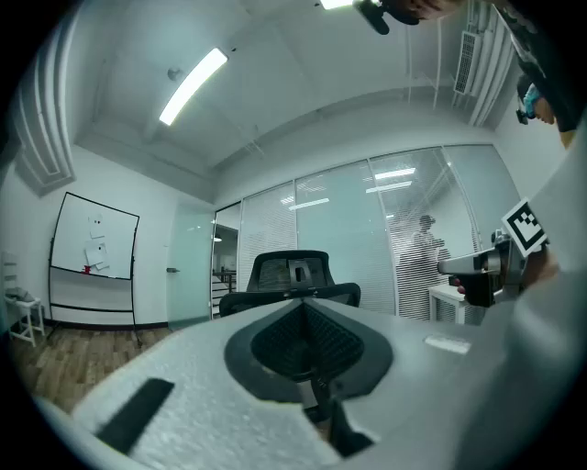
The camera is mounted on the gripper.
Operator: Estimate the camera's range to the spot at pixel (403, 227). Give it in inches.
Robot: 49.7 inches
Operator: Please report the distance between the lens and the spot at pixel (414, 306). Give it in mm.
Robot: 1053 millimetres
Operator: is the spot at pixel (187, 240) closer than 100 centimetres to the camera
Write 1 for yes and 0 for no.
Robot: 0
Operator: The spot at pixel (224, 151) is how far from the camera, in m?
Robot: 2.472 metres
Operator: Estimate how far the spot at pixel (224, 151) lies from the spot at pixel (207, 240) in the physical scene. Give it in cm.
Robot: 192.2 centimetres
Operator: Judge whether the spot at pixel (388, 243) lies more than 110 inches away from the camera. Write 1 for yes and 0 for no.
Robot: 0
